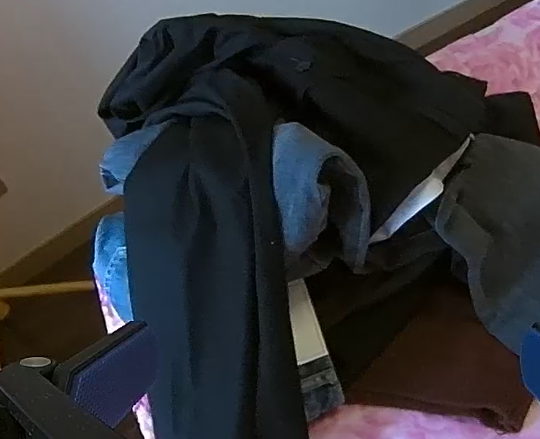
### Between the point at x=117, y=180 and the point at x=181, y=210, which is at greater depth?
The point at x=117, y=180.

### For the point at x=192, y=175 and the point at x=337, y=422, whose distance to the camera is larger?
The point at x=337, y=422.

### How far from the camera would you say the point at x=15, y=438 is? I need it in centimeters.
Around 8.4 centimeters.

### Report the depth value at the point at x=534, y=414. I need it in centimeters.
Around 39.3 centimeters.

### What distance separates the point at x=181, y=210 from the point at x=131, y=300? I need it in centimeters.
Around 9.4 centimeters.

